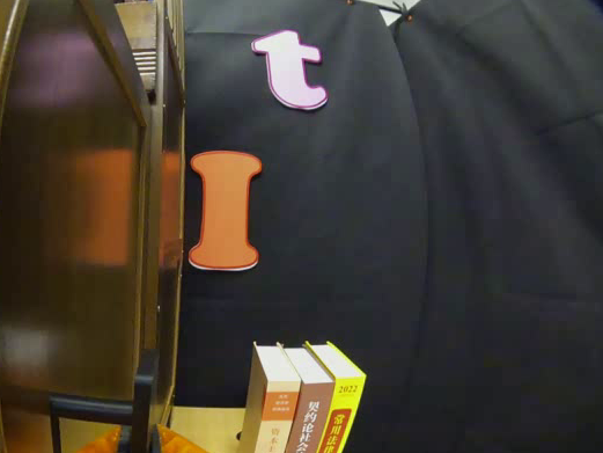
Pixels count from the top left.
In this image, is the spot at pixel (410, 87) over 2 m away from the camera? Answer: no
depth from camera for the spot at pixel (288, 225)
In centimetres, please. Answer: 94.4 cm
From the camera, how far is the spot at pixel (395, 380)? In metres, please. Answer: 0.978 m
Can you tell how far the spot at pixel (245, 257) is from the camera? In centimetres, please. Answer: 91.2 cm
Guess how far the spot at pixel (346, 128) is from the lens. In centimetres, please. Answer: 100.4 cm
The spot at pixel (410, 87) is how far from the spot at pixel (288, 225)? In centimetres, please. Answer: 64.4 cm
